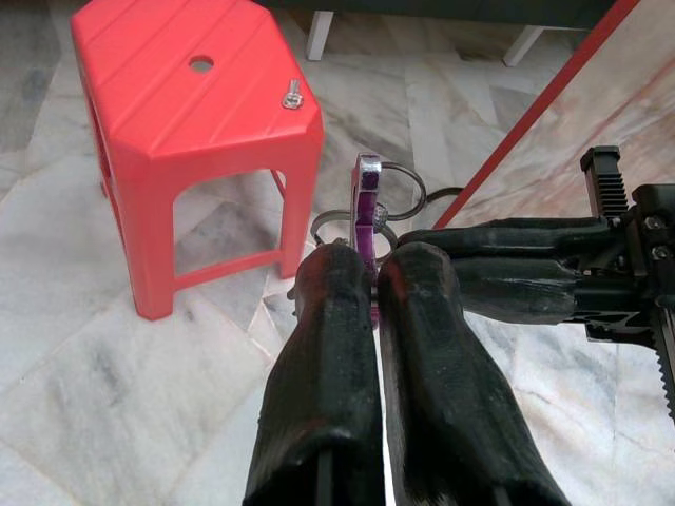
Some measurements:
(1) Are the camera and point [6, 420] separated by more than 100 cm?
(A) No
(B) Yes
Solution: A
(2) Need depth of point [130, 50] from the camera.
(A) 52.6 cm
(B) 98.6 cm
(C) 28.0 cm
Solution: A
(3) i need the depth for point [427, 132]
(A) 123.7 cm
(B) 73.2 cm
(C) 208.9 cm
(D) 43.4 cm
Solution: A
